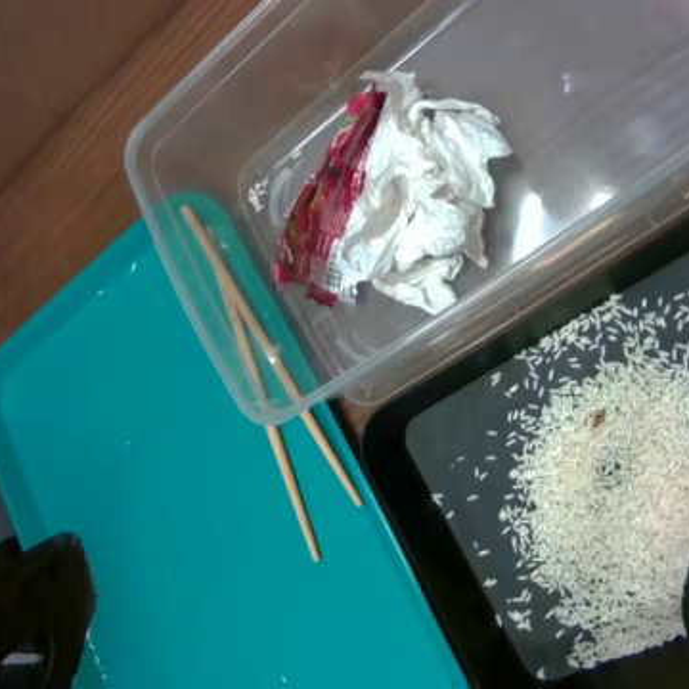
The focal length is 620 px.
Is the chopstick at column 337, row 466 at a distance of less than 51 cm from the tips of the gripper fingers? Answer: Yes
